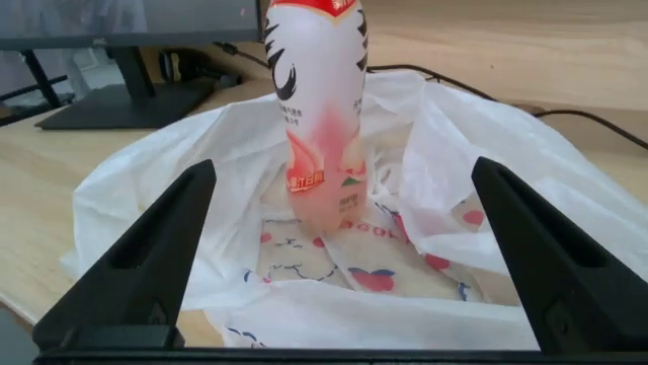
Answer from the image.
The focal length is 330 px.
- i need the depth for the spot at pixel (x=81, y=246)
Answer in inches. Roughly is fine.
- 7 inches
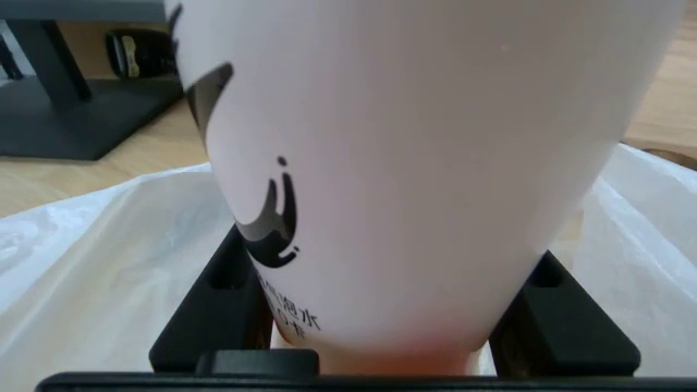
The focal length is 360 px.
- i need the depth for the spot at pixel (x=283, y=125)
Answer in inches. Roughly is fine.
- 2 inches
